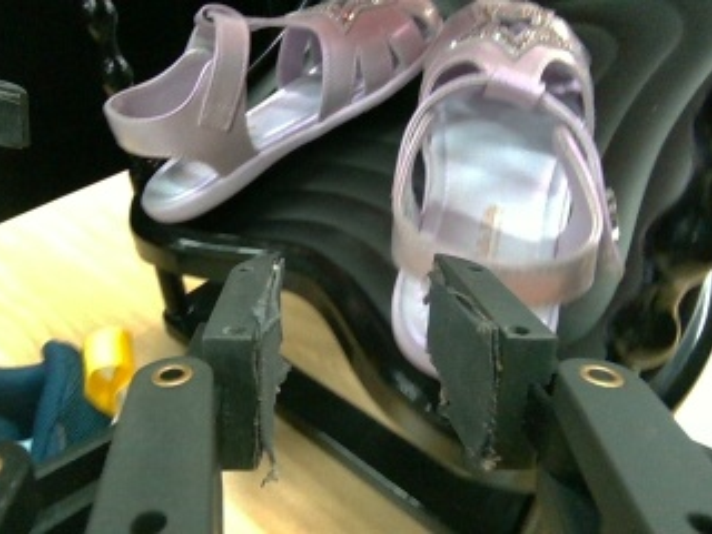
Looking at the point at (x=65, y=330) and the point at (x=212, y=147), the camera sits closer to the point at (x=212, y=147).
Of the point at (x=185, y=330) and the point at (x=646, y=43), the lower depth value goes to the point at (x=646, y=43).
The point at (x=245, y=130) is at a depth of 22 centimeters.
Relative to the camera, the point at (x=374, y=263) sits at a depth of 21 centimeters.
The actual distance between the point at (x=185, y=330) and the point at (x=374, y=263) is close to 17 centimeters.
